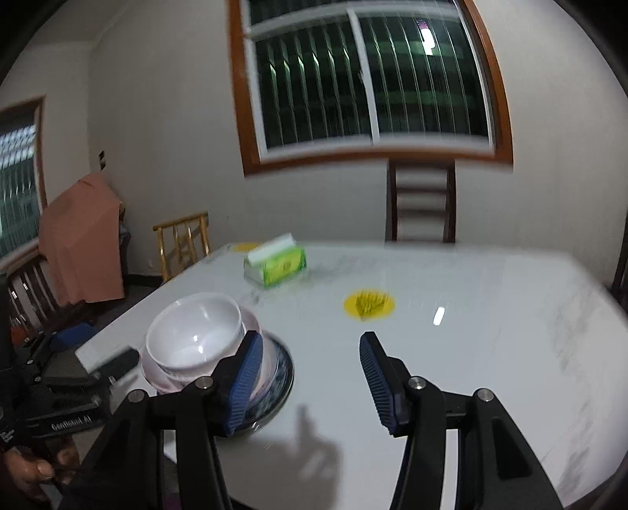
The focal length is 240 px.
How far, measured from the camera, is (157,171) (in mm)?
1516

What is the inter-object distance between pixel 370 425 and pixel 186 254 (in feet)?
5.331

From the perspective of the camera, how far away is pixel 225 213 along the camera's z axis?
1493 millimetres

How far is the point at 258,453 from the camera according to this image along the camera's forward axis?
0.205 m

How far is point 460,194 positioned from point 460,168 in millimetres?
133

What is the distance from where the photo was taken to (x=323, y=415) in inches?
9.75

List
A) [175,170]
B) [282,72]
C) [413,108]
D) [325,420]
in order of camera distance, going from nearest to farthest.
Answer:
[325,420], [413,108], [282,72], [175,170]

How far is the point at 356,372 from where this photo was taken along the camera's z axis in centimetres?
30.1

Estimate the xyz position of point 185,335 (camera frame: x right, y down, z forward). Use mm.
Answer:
(-151, 78, 257)

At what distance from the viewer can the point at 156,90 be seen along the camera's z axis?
120.4 cm

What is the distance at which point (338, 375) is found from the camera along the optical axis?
30.2cm

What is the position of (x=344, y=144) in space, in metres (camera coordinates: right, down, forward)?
(0.189, -0.702, 1.198)

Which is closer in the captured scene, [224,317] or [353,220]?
[224,317]

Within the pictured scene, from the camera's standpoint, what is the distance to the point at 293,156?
1234 millimetres

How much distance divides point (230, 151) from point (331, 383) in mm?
1440

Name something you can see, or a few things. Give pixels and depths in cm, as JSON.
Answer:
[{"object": "desk", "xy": [490, 321], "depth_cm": 33.2}]

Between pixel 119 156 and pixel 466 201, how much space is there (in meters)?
2.797

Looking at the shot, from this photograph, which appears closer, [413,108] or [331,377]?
[331,377]
